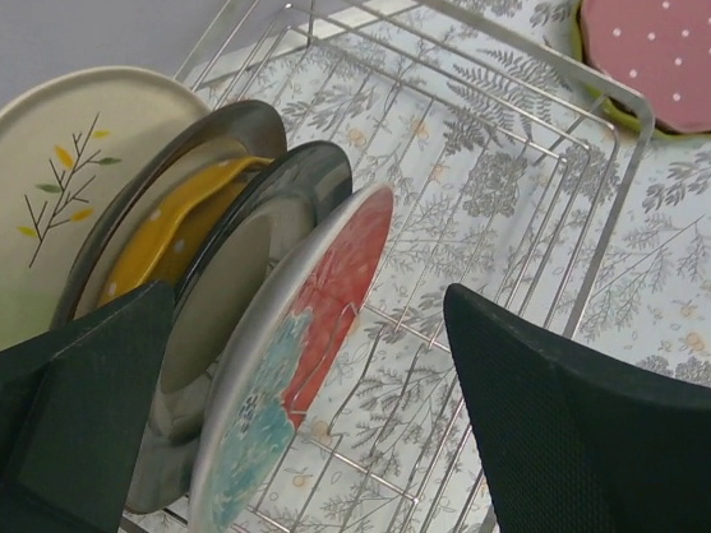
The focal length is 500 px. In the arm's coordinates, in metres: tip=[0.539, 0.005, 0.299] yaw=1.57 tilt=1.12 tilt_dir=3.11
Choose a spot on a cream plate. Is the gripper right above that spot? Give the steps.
Cream plate: pixel (22, 194)
Going straight down, the gripper lands at: (289, 321)
Offset right in the picture ≈ -0.141 m
Offset up in the picture ≈ 0.062 m
Picture right, in the arm's axes = (cos(yaw), sin(yaw)) = (cos(1.57), sin(1.57)) = (0.001, 1.000)
Picture up, in the arm's axes = (-sin(yaw), cos(yaw)) = (-1.000, 0.001)
Move = offset right × picture right + offset up × picture up = -0.141 × (0.001, 1.000) + 0.062 × (-1.000, 0.001) = (-0.062, -0.141) m
Goal = tip + move = (0.539, 0.005) + (-0.062, -0.141) = (0.477, -0.136) m
Distance to move = √((-0.062)² + (-0.141)²) = 0.154 m
Lined up (within 0.02 m)? 0.154 ≥ 0.02, so no
